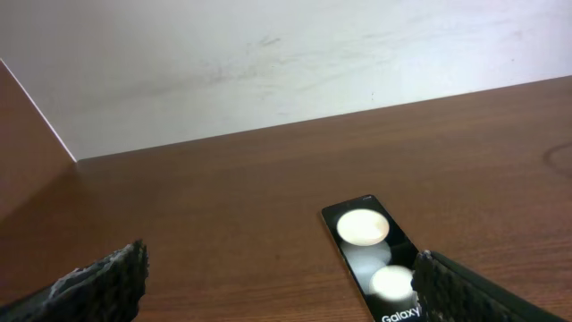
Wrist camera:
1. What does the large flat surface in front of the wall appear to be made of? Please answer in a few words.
Wood or wood-effect material
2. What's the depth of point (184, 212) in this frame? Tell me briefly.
16.7 inches or so.
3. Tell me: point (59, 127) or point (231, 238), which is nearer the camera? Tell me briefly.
point (231, 238)
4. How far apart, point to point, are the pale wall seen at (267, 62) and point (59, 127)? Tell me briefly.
Just about 19.3 inches.
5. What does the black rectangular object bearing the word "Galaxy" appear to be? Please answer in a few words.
A smartphone or its box
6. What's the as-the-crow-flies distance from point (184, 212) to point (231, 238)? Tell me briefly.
Straight line: 4.2 inches.
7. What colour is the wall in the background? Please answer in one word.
White
